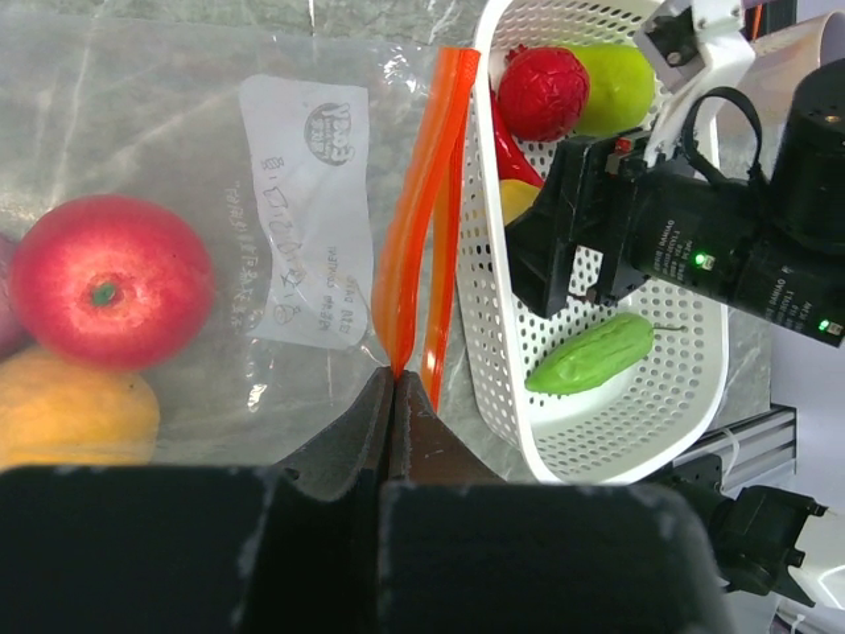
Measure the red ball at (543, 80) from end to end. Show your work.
True size ≈ 6.2 cm
Edge pixels: (543, 48), (543, 140)
Size in the image = 140 − 48 = 92 px
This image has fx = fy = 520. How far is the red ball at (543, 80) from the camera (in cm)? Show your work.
Depth = focal length × true size / size in the image = 520 × 6.2 / 92 = 35.0 cm
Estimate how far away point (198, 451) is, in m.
0.314
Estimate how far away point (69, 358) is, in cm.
22.6
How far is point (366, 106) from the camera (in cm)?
35.4
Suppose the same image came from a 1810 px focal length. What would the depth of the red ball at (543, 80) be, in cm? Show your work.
Depth = focal length × true size / size in the image = 1810 × 6.2 / 92 = 122.0 cm
